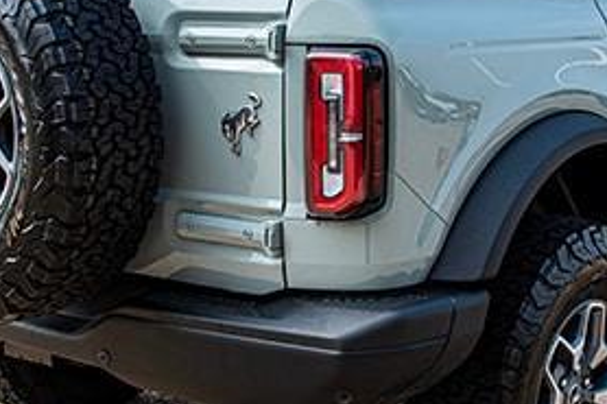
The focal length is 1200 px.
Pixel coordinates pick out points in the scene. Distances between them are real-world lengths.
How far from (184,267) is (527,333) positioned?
31.2 inches

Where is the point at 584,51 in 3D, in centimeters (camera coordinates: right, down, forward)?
(72, -39, 301)

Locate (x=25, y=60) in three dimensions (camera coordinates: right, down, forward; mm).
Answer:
(-544, -282, 2428)

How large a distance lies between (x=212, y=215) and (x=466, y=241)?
555mm

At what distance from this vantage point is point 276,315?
2558 millimetres

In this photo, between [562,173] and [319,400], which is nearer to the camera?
[319,400]

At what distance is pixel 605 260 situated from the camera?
2946mm

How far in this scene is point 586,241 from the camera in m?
2.91

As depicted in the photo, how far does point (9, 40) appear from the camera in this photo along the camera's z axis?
2453mm

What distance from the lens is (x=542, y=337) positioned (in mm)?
2784

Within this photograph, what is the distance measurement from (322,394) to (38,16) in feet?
3.11

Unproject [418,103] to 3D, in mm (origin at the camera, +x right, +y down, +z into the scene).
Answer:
(242, -208, 2522)

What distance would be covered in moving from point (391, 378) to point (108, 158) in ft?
2.42

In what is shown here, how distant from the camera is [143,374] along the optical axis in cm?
276

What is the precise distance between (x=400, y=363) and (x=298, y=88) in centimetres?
61

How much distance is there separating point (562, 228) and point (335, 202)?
72 cm

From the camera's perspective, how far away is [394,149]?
8.17 feet

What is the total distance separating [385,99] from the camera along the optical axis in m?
2.46

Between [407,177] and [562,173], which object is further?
[562,173]

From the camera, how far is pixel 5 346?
9.98 feet

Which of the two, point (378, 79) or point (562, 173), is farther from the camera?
point (562, 173)
